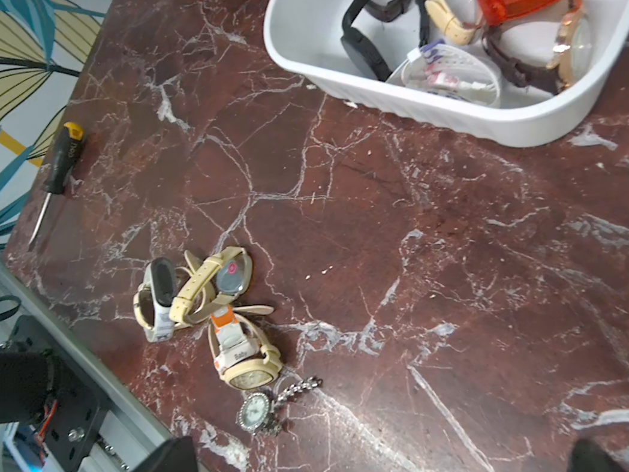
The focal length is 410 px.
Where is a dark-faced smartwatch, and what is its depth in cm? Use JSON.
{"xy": [361, 50], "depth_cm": 28.6}
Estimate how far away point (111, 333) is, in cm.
41.0
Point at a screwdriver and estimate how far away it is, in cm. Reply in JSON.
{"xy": [69, 138], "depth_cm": 50.1}
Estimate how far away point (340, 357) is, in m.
0.290
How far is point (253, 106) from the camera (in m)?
0.392
